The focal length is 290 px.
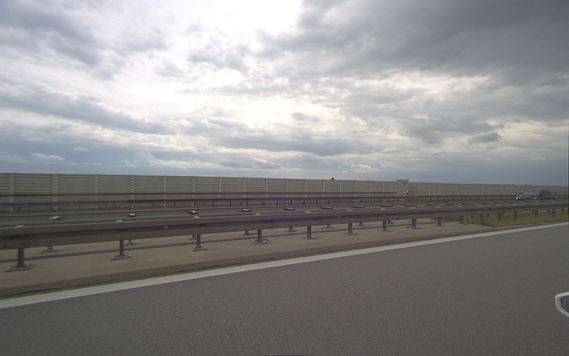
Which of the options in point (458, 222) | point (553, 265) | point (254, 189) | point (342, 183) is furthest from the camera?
point (342, 183)

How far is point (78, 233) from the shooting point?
450 cm

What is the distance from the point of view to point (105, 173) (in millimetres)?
18753

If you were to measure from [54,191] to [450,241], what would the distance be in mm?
20662

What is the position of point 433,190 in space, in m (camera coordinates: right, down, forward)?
(18.76, 1.32, 37.39)

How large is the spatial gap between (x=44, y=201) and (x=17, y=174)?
93.0 inches

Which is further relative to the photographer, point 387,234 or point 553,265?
point 387,234

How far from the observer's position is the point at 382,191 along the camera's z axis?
31.7 metres

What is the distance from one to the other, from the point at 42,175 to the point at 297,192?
17859 millimetres

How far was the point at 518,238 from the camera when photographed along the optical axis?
7.76 meters

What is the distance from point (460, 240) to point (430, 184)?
33.0 meters

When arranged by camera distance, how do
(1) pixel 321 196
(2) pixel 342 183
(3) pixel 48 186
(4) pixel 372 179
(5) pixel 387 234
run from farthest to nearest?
1. (4) pixel 372 179
2. (2) pixel 342 183
3. (1) pixel 321 196
4. (3) pixel 48 186
5. (5) pixel 387 234

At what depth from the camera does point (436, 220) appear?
387 inches

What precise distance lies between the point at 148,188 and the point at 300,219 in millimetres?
16617

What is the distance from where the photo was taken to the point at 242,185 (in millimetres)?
23468

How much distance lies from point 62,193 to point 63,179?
820 mm

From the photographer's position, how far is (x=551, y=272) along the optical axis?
15.9 feet

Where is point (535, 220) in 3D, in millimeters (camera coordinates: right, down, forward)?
(9758, 1532, 11418)

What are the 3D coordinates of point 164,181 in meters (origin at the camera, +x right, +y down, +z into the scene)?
(-8.60, 0.10, 20.52)

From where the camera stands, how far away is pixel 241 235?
6.70 meters

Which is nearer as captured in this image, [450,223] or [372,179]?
[450,223]

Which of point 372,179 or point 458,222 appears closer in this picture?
point 458,222

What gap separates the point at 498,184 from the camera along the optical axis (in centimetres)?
4560
